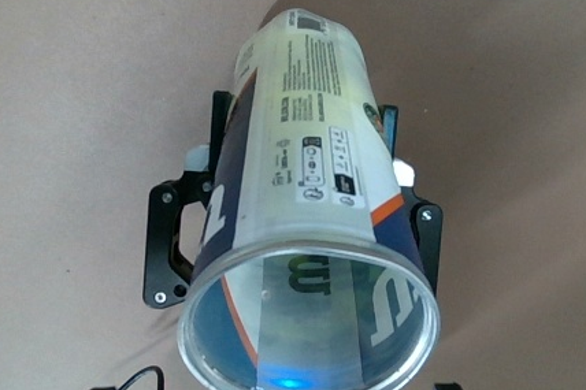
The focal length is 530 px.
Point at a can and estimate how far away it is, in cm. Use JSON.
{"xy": [301, 212], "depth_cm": 14.4}
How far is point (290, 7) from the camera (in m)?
0.298
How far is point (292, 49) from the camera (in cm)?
22.6
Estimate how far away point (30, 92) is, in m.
0.329
